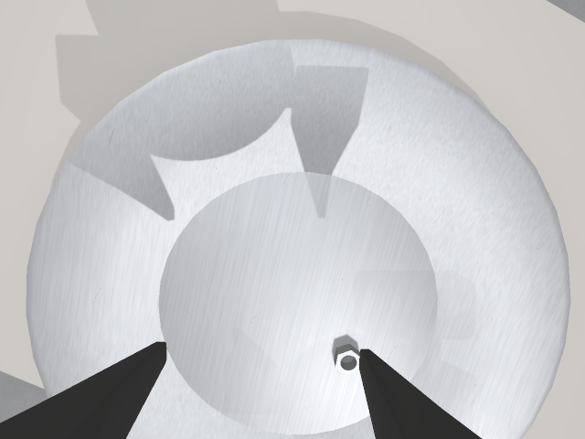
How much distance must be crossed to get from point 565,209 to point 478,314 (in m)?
0.071

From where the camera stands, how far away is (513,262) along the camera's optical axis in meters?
0.156

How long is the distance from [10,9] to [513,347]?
29.3 cm

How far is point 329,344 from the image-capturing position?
0.175 m

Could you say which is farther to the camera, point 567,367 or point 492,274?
point 567,367

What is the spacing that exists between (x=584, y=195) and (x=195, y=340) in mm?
218

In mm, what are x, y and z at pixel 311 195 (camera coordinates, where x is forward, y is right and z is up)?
(162, 9, 12)

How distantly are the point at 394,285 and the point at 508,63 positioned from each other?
0.122m

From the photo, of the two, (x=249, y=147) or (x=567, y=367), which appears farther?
(x=567, y=367)

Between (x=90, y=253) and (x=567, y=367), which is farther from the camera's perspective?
(x=567, y=367)

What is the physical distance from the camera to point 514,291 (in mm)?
159

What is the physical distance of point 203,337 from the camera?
174 millimetres

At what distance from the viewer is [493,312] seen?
164mm

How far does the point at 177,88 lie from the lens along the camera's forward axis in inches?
5.39

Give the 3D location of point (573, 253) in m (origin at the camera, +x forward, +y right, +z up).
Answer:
(0.172, 0.150, -0.018)

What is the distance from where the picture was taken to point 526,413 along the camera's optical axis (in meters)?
0.163

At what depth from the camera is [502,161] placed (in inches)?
5.65
